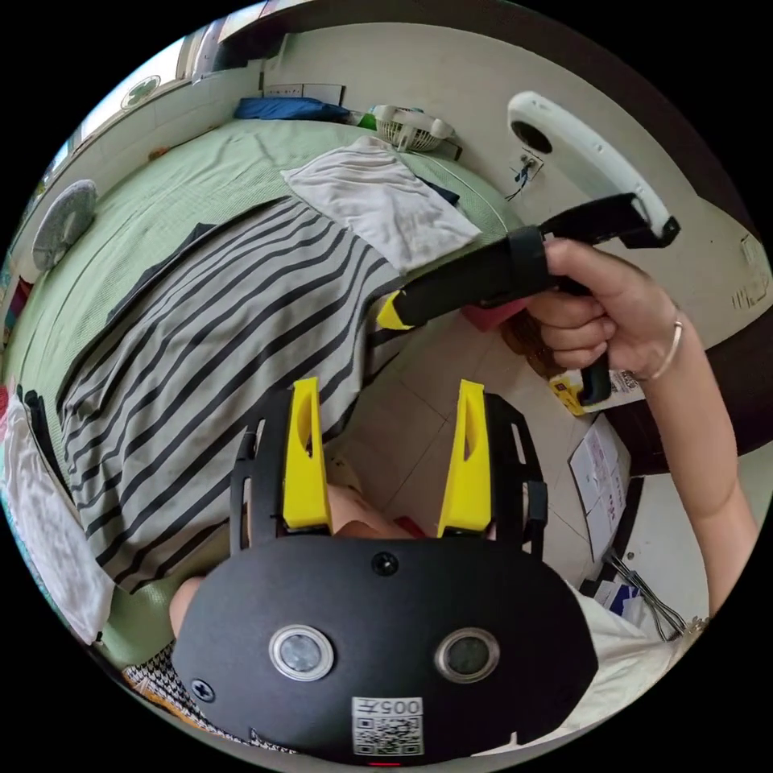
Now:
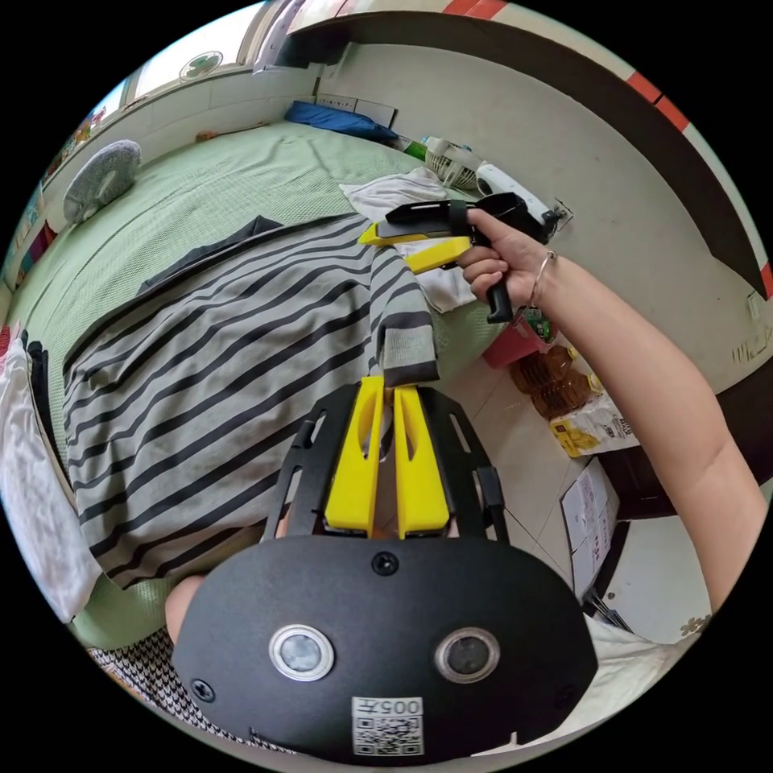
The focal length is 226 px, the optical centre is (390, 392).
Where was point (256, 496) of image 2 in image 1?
[219, 494]
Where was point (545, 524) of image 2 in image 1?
[555, 487]
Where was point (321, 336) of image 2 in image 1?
[257, 325]
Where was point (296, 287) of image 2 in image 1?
[233, 282]
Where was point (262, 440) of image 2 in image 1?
[217, 438]
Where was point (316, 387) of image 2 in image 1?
[257, 378]
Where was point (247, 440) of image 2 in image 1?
[205, 441]
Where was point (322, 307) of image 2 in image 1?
[256, 296]
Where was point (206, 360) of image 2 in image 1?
[163, 372]
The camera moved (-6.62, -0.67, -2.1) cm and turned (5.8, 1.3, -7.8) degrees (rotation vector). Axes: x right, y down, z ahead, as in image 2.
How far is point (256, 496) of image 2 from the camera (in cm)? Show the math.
In image 1: (219, 494)
Lens distortion: too large to triangulate
Depth ≈ 19.5 cm
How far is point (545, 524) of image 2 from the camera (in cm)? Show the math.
In image 1: (555, 487)
Lens distortion: too large to triangulate
Depth ≈ 86.1 cm
